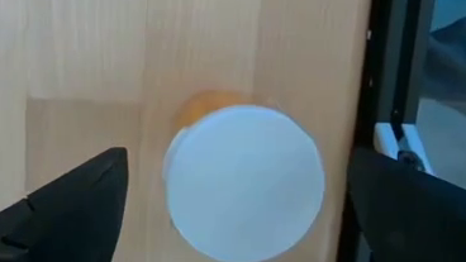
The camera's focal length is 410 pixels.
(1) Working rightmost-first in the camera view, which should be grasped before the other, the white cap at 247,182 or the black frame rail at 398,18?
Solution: the black frame rail
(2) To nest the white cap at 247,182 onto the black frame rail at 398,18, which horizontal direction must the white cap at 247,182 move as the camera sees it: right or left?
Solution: right
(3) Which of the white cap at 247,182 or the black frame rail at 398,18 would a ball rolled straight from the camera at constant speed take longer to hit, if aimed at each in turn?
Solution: the black frame rail
